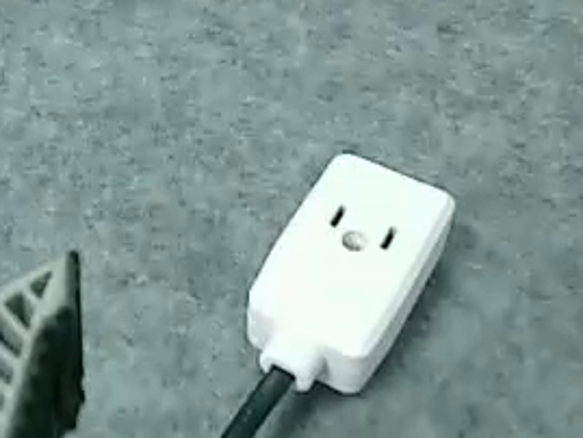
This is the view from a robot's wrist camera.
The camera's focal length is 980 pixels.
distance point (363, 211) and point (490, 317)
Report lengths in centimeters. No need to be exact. About 4 centimeters.
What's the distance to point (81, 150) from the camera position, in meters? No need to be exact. Somewhere near 0.25 meters.
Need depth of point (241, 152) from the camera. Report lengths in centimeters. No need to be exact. Roughly 25 centimeters.
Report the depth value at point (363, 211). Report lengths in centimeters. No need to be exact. 22 centimeters or so.
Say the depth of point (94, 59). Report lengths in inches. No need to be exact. Point (94, 59) sits about 11 inches away.
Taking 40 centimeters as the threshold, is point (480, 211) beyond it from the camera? no
